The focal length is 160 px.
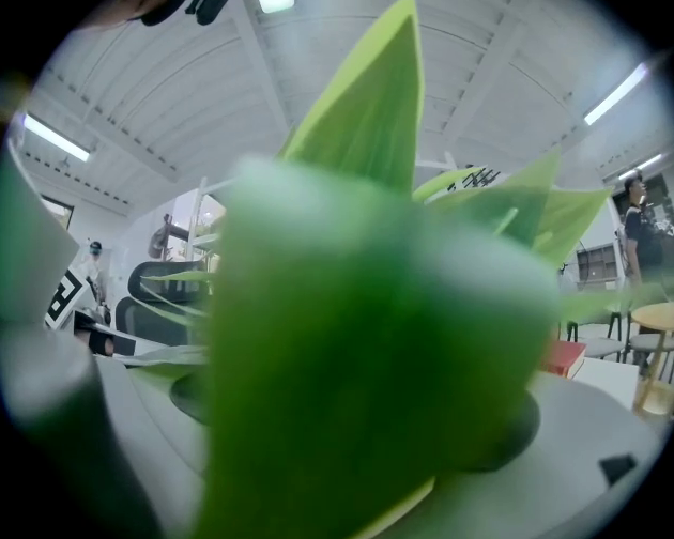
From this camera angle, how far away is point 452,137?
1428mm

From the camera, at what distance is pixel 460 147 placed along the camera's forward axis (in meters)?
1.54

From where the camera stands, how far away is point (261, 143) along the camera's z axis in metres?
1.63

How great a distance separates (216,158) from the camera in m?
1.65

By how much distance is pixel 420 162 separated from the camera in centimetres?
95.0

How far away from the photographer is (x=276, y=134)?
156.9 cm

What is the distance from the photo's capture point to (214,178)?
1.81m

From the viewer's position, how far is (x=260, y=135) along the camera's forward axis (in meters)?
1.54

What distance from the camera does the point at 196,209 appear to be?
995 millimetres
